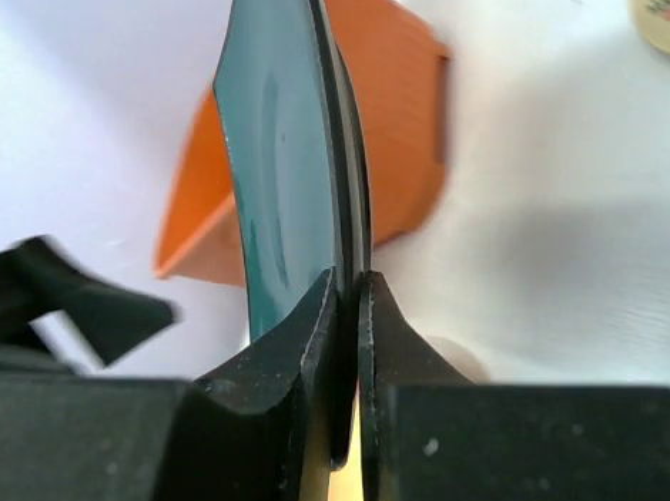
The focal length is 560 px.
> Give me the depth of the spot at (x=334, y=134). Measure in mm. Number only.
130
> How far do you reckon the spot at (x=535, y=224) is from the spot at (x=160, y=97) (mm)? Number only.
618
> What distance separates the spot at (x=502, y=459) from the camera (mm)? Number only.
31
> Looking at this photo, what's the depth of the spot at (x=160, y=97) (mm)? Number only.
813
> Let me know the depth of the spot at (x=59, y=19). Measure in mm. Number only.
754
